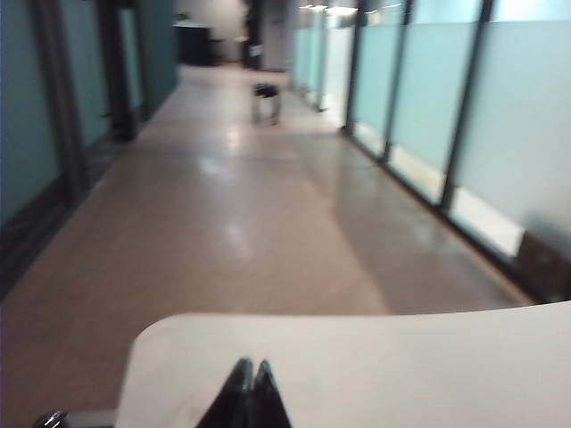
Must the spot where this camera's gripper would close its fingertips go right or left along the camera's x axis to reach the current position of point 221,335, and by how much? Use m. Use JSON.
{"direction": "left", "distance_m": 0.064}

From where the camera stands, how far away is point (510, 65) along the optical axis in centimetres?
188.3

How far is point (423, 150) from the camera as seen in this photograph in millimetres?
2705

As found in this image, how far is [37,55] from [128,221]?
0.882 m

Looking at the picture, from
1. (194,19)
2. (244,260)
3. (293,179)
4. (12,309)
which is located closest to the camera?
(12,309)

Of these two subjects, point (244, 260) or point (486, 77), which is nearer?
point (244, 260)

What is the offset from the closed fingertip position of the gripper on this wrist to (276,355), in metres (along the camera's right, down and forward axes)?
(-0.007, 0.100, 0.303)

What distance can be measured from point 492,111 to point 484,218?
1.900ft

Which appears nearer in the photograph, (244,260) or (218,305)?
(218,305)

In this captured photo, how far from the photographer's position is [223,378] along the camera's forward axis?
367 mm

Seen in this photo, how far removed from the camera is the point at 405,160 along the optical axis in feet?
10.073

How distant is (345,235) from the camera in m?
2.178

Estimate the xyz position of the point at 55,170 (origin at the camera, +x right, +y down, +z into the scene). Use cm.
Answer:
(-121.4, -22.8, 208.4)

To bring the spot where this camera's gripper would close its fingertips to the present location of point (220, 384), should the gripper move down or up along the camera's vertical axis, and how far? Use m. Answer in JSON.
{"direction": "down", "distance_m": 0.113}

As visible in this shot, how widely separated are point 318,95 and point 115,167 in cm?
266.7

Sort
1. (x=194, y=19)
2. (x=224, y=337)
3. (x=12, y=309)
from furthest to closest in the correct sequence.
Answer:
(x=194, y=19) > (x=12, y=309) > (x=224, y=337)

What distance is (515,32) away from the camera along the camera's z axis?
72.71 inches

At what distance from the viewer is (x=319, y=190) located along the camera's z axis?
9.070 ft

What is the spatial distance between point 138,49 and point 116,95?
2.106ft

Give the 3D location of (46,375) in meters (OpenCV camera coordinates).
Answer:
(-0.711, 0.464, 1.172)

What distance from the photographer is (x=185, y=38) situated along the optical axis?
18.257 feet

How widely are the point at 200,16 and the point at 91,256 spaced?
183.70 inches

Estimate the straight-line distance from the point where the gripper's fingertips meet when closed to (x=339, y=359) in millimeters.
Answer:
325

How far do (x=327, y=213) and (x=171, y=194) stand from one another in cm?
95.9

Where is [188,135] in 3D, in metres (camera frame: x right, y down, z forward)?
(-0.948, -0.728, 3.683)

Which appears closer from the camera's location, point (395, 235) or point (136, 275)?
point (136, 275)

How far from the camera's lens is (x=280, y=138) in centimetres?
383.6
